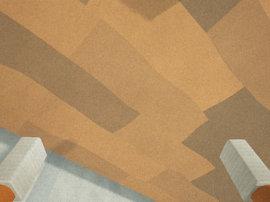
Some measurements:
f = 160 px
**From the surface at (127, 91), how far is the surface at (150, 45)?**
5.5 cm

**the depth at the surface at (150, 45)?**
15.6 cm

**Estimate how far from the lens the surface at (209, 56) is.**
16.2 cm

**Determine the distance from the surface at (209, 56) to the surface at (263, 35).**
5.0 cm

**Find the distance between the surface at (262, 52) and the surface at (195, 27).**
7.5 cm

